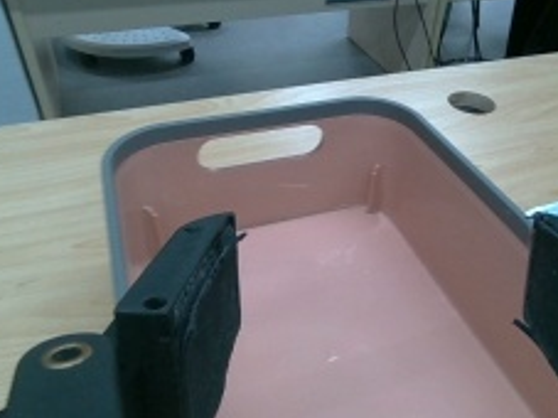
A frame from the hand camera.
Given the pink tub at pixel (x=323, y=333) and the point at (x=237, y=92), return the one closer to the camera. pink tub at pixel (x=323, y=333)
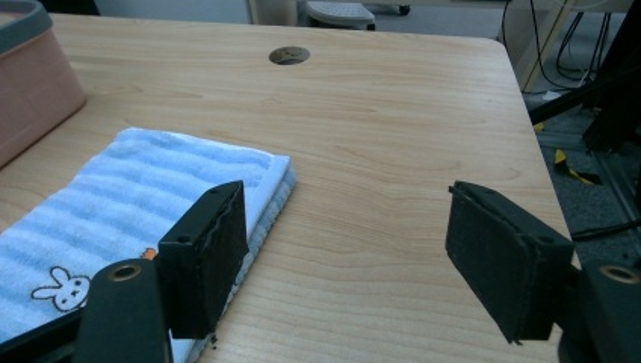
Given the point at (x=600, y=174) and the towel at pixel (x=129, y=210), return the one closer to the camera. towel at pixel (x=129, y=210)
